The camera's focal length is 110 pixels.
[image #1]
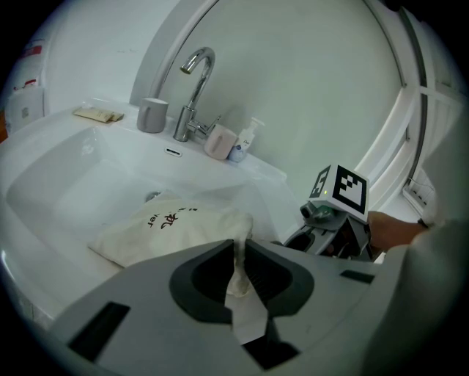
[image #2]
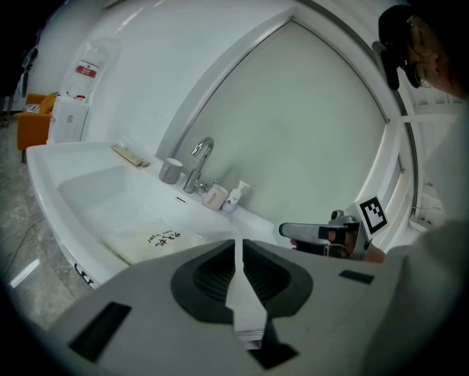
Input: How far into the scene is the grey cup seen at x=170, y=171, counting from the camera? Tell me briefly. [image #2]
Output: 41.6 cm, roughly.
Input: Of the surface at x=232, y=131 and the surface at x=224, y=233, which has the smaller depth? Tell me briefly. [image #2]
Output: Going with the surface at x=224, y=233.
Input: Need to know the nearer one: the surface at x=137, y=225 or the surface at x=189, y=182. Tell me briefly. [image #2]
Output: The nearer one is the surface at x=137, y=225.
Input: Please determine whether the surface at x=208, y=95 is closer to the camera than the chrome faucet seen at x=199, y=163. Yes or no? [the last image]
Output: no
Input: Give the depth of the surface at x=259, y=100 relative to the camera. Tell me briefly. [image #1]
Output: Estimated at 44.5 cm.
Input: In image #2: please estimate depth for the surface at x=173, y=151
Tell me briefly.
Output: It's 63.7 cm away.
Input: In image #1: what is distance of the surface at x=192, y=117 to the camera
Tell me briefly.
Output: 29.1 cm or so.
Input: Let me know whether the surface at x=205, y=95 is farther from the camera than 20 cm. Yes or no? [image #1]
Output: yes
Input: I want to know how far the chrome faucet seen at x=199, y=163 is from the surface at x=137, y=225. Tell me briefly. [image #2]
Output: roughly 34.7 cm
